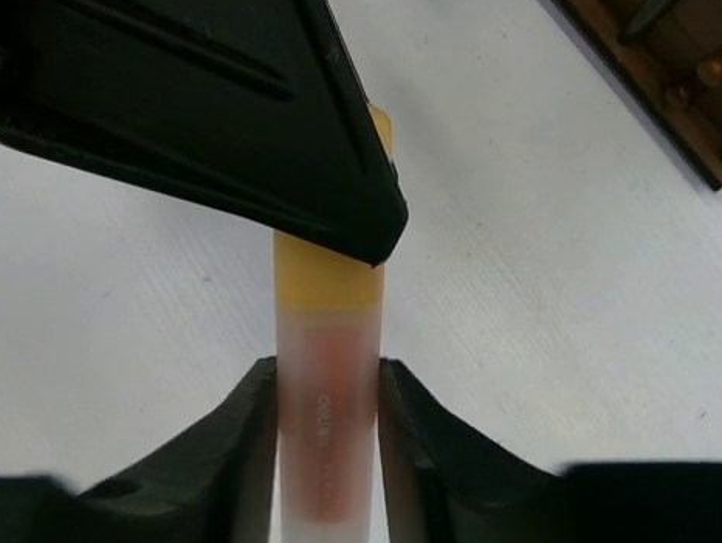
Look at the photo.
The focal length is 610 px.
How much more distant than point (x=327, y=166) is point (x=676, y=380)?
202 mm
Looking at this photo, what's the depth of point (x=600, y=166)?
317 mm
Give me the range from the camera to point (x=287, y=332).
129 mm
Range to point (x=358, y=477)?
145 mm
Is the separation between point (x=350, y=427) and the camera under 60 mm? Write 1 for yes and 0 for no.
0
